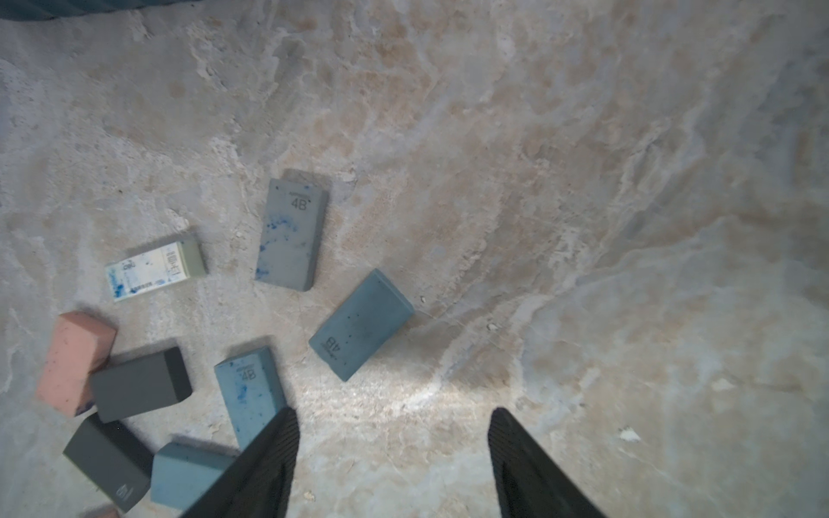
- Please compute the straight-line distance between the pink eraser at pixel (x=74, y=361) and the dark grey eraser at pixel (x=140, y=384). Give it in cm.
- 3.7 cm
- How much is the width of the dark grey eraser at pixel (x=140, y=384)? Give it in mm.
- 25 mm
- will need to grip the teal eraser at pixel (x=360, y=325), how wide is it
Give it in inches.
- 1.0 in
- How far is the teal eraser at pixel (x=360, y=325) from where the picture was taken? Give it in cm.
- 13.0 cm
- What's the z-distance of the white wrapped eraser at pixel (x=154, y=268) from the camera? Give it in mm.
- 135 mm
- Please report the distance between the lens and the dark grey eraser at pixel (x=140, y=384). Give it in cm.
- 14.3 cm
